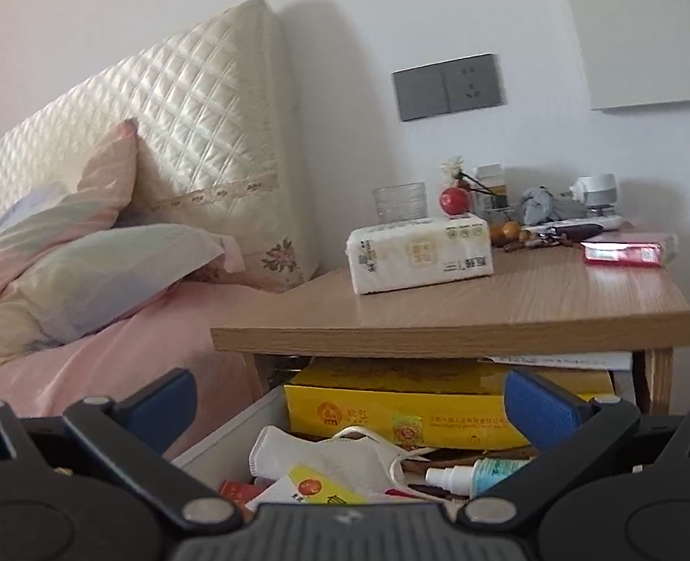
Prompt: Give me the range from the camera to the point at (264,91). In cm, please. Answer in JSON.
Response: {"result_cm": 75.2}

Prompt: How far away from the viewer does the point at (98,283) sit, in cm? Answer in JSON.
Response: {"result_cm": 54.1}

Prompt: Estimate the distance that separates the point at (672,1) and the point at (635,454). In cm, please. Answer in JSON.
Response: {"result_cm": 75.7}

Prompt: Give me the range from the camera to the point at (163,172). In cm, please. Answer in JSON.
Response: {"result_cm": 81.7}

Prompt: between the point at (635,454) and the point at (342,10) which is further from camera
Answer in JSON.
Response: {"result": "point at (342,10)"}

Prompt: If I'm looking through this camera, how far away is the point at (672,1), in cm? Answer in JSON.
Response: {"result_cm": 50.6}

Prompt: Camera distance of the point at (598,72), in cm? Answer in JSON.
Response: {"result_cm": 59.5}

